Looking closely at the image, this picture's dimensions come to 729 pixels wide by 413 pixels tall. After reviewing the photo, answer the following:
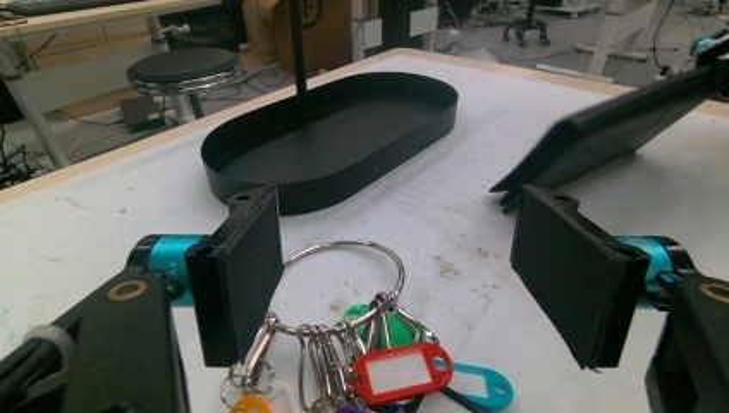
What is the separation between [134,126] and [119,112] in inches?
12.87

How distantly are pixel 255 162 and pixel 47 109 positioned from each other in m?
1.561

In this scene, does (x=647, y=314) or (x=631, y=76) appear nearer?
(x=647, y=314)

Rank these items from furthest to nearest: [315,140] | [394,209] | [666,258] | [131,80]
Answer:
[131,80]
[315,140]
[394,209]
[666,258]

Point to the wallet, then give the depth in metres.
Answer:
(619, 129), 0.252 metres

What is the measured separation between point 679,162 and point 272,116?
402 mm

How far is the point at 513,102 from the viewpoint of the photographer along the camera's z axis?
0.470 metres

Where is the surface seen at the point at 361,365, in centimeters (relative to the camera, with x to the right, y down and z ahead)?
(-0.1, 7.2, 16.8)

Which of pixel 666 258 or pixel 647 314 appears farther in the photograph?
pixel 647 314

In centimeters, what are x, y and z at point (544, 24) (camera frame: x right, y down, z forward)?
(154.4, -156.1, 318.8)

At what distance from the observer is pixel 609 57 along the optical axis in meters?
2.705

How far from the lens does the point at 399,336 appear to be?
0.193 m

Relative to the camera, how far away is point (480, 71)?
0.576 meters

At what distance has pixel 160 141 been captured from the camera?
40.5cm

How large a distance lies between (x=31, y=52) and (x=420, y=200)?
2.065m

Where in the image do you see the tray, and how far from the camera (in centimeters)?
(332,143), 39.1 centimeters

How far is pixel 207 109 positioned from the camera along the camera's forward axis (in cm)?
214.4

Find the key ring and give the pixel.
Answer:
(344,310)

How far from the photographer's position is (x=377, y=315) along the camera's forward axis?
19.0 cm

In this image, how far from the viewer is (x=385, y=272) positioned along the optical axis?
243 millimetres
